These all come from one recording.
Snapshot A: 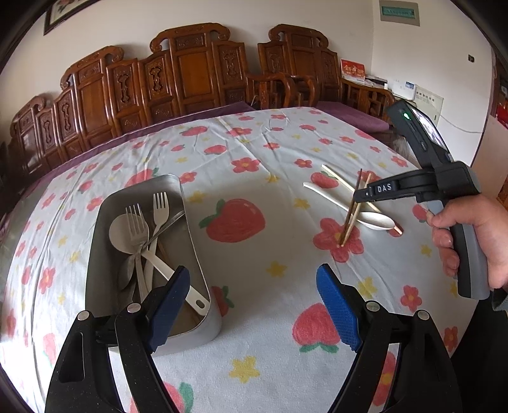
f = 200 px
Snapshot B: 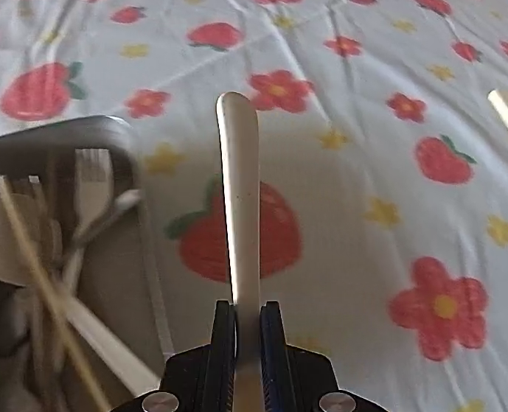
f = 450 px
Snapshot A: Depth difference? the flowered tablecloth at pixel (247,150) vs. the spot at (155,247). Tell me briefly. The gap is 18.6 centimetres.
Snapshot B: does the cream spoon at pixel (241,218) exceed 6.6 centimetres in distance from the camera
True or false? True.
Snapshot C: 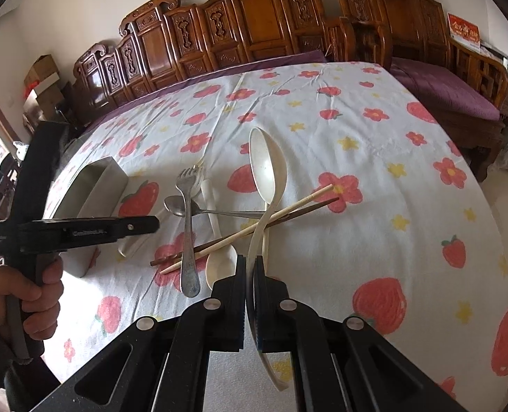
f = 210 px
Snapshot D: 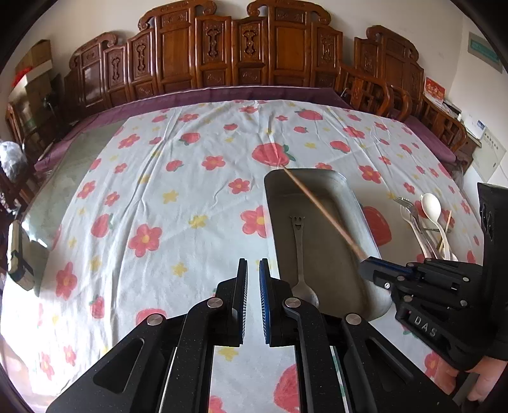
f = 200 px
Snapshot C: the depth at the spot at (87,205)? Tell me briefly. That's 24.3 centimetres.
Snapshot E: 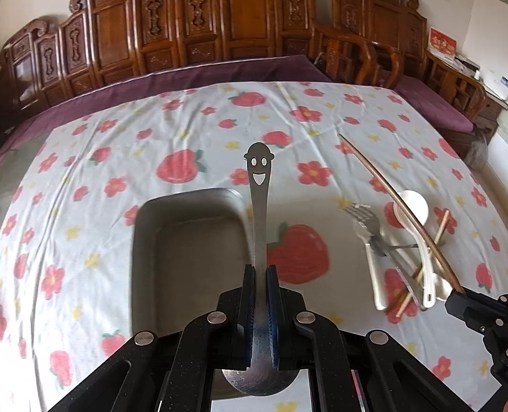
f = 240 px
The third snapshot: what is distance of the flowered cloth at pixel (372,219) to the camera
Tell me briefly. Roughly 18.5 centimetres from the viewpoint.
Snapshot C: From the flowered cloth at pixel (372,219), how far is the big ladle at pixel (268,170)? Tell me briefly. ~11.6 centimetres
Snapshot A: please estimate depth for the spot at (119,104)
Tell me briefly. Roughly 85.8 centimetres.
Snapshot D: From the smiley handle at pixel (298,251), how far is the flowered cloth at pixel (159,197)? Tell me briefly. Roughly 23.7 centimetres in a straight line.
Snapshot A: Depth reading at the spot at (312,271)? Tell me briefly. That's 19.9 centimetres.
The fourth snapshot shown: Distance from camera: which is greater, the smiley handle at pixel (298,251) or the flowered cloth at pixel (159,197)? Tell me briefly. My answer is the flowered cloth.
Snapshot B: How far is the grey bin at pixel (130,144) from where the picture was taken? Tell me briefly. Depth: 27.5 centimetres.
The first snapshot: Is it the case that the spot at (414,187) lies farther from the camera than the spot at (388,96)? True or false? False.
